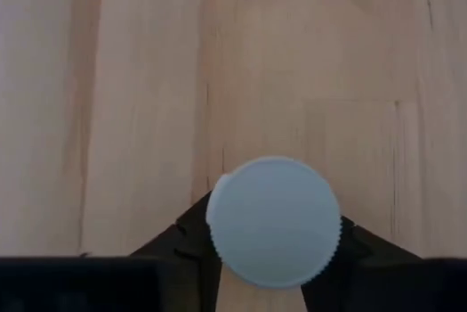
For the white cap, the width is 1 inch.
